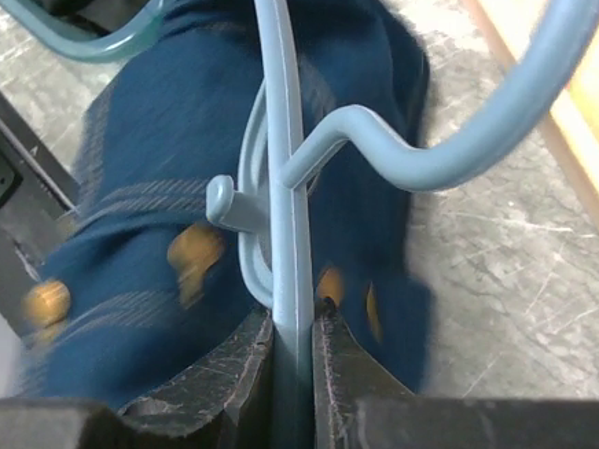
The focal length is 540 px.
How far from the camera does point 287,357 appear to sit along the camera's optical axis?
11.6 centimetres

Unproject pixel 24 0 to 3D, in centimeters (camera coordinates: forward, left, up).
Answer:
(48.9, 24.5, 19.9)

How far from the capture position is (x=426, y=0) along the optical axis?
440 mm

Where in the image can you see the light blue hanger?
[289, 161]

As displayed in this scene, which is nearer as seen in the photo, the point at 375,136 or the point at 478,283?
the point at 375,136

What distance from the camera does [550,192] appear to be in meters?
0.390

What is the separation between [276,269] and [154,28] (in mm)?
361

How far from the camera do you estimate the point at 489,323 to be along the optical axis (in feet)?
1.284

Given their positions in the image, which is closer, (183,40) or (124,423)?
(124,423)

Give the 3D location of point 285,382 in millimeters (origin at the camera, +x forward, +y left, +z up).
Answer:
(113, 3, -33)

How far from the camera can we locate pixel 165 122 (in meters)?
0.224

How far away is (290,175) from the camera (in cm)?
12.8

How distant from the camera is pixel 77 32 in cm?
48.1

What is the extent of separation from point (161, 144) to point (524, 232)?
28.3 cm

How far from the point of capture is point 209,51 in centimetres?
23.0

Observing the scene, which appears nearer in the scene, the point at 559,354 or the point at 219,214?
the point at 219,214

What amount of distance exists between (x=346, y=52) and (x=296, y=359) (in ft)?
0.577

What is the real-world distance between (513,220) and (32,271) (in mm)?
438
